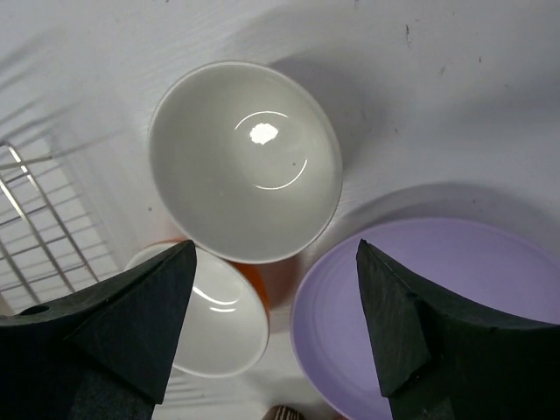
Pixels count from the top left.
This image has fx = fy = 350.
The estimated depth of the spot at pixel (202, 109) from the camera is 9 inches.
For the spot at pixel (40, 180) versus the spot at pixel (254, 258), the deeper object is the spot at pixel (40, 180).
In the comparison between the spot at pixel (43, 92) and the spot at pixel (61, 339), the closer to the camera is the spot at pixel (61, 339).
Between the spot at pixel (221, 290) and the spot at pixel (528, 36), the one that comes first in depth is the spot at pixel (528, 36).
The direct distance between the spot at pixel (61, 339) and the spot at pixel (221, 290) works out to 10 inches.
